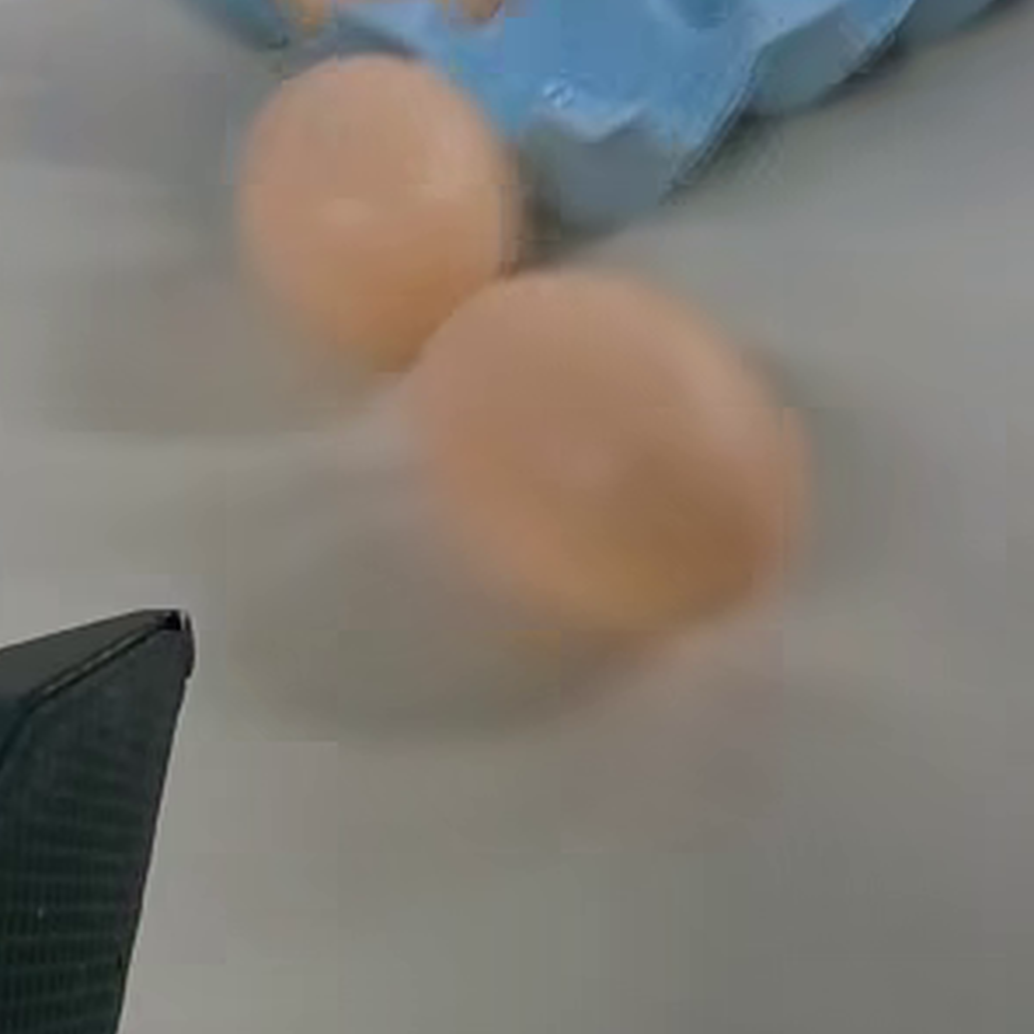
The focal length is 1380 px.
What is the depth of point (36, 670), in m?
0.082
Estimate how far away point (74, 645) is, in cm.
9.0
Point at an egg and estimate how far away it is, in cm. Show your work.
Location: (611, 461)
Edge pixels: (459, 313), (742, 596)
Size in pixels = sqrt((742 - 459)**2 + (596 - 313)**2) = 400 px
Real size ~ 4.6 cm
Depth = focal length * real size / size in pixels = 1380 * 4.6 / 400 = 15.9 cm
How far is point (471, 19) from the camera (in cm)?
22.7
